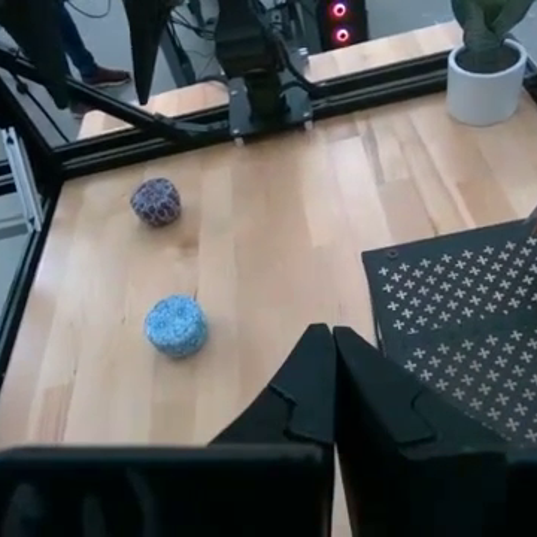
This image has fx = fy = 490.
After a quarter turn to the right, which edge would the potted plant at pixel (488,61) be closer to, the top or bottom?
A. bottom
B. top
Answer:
A
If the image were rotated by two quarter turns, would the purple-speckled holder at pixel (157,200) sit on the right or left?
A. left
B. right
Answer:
B
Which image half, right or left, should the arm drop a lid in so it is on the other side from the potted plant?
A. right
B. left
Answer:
B
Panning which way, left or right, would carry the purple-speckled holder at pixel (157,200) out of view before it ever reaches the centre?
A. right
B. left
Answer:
A
